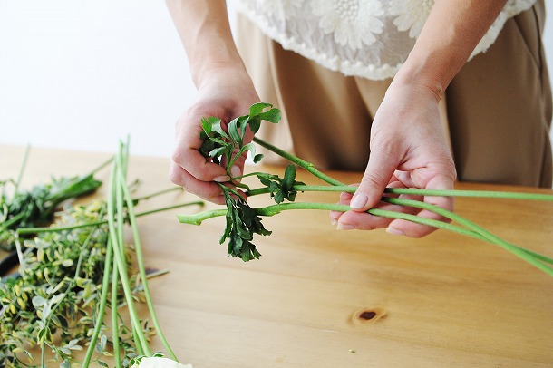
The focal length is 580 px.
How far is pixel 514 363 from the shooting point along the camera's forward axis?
62 cm

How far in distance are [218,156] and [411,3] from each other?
37 cm

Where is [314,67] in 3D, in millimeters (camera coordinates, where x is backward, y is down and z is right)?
(-929, -186, 60)

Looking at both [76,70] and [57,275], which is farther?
[76,70]

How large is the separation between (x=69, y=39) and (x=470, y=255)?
1.88m

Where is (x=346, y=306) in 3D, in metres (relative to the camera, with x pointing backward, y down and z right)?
(-0.71, 0.15, 0.09)

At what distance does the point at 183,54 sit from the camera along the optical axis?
2.14m

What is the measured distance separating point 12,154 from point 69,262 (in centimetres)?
49

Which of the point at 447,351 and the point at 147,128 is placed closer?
the point at 447,351

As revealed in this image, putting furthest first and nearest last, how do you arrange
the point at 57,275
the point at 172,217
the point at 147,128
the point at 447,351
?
the point at 147,128 > the point at 172,217 > the point at 57,275 > the point at 447,351

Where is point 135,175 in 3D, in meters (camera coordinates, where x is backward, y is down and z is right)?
(-1.03, -0.02, -0.25)

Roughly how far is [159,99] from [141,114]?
86mm

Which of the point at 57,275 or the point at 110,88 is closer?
the point at 57,275

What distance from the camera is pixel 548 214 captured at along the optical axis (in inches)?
32.7

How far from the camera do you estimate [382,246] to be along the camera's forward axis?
0.80m

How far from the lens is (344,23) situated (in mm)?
820

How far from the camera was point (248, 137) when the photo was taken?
0.68 meters

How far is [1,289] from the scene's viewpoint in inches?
28.3

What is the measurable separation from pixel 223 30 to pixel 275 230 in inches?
11.5

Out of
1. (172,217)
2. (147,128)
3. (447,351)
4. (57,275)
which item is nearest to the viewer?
(447,351)

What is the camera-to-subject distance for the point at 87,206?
93 cm

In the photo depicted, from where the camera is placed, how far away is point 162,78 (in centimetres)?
217

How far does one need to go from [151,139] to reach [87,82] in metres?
0.36
